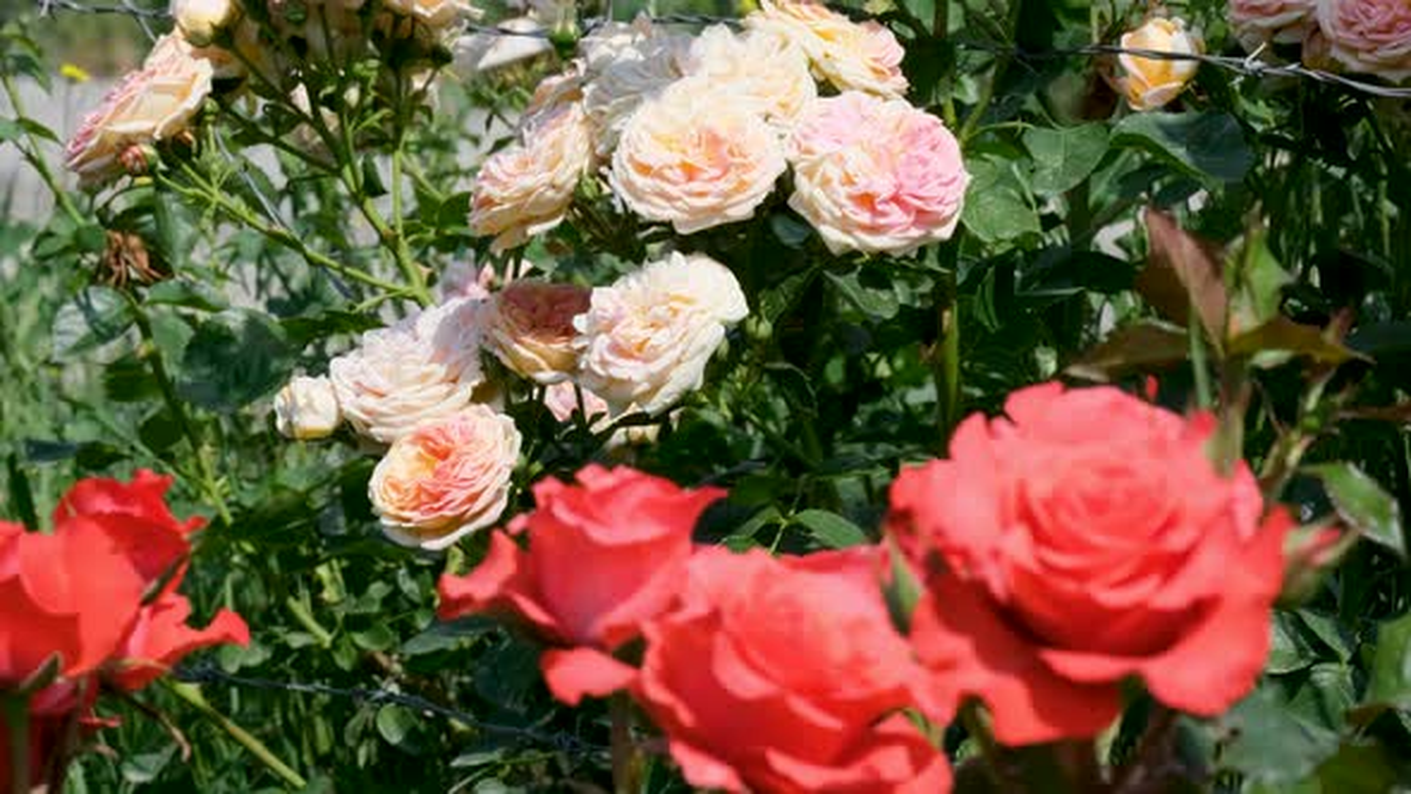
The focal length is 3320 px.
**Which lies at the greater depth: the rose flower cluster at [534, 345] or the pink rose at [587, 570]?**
the rose flower cluster

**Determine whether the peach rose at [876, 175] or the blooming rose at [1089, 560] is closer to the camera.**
the blooming rose

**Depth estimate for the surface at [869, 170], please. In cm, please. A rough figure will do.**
134 cm

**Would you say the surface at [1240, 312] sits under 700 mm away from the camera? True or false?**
false

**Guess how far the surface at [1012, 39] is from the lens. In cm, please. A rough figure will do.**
154 cm

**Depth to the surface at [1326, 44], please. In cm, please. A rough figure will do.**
150 cm

